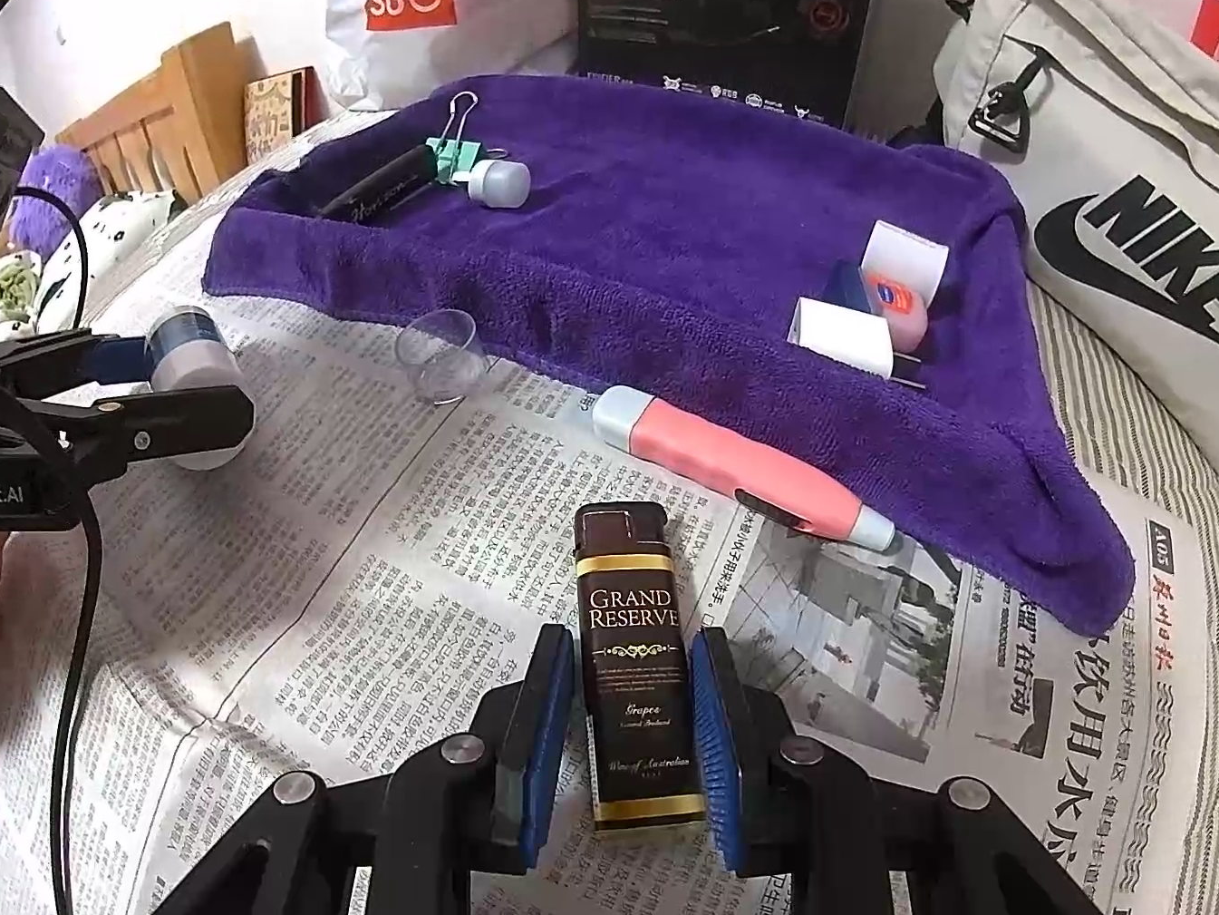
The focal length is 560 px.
What is the direct line distance between the pink tin at [897, 304] and the purple towel at [667, 248]? (Unit: cm) -> approx. 9.5 centimeters
From the camera, how far is the dark brown lighter? (Unit: cm) -> approx. 11.7 centimeters
width of the dark brown lighter? (Unit: cm) -> approx. 2.3 centimeters
Please tell me the depth of the purple towel as seen from the camera. (Unit: cm) -> approx. 21.1 centimeters
